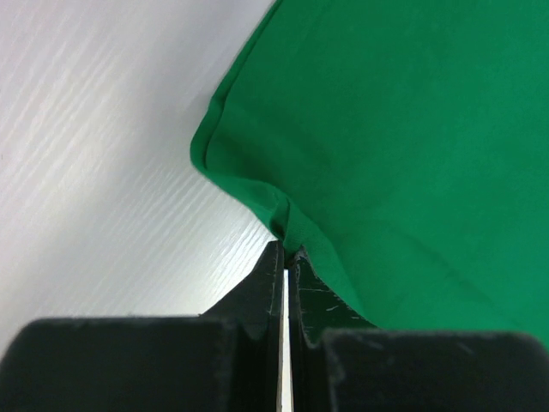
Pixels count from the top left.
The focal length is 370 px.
Taking depth into account, the green cloth located at (464, 129) and the surface at (250, 307) are 20 cm apart.
The photo places the green cloth located at (464, 129) at a depth of 22 cm.
The real-world distance between the surface at (111, 233) and the surface at (117, 57) is approximately 9 cm.
